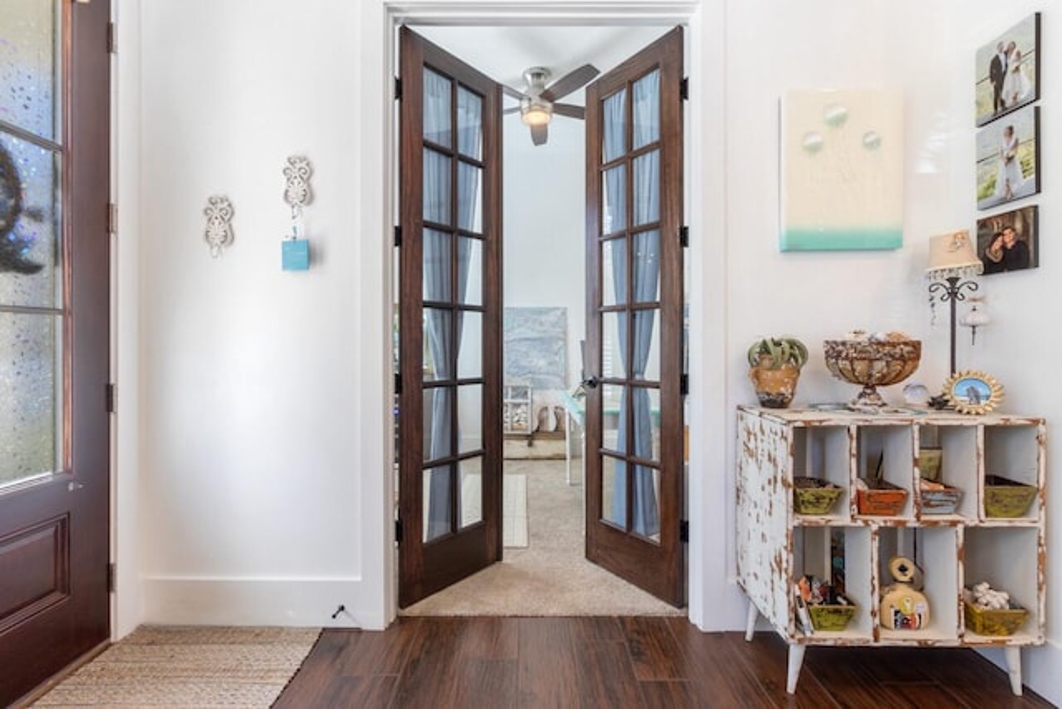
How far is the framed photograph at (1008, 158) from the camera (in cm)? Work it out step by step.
Opposite edges: (1039, 106), (978, 210)
True size ≈ 41.2 cm
Apparent size = √((1039 − 978)² + (210 − 106)²) = 121 px
Focal length ≈ 510 px
Distance = focal length × true size ÷ apparent size = 510 × 41.2 ÷ 121 = 173.7 cm
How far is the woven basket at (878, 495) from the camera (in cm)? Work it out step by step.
Opposite edges: (855, 497), (908, 497)
True size ≈ 16.8 cm
Apparent size = 908 − 855 = 53 px
Distance = focal length × true size ÷ apparent size = 510 × 16.8 ÷ 53 = 161.7 cm
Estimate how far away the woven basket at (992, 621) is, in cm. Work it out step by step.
Opposite edges: (964, 616), (1027, 621)
True size ≈ 20.0 cm
Apparent size = √((1027 − 964)² + (621 − 616)²) = 63 px
Distance = focal length × true size ÷ apparent size = 510 × 20.0 ÷ 63 = 161.9 cm
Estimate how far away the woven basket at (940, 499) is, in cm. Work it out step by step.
Opposite edges: (920, 499), (960, 499)
True size ≈ 12.8 cm
Apparent size = 960 − 920 = 40 px
Distance = focal length × true size ÷ apparent size = 510 × 12.8 ÷ 40 = 163.2 cm
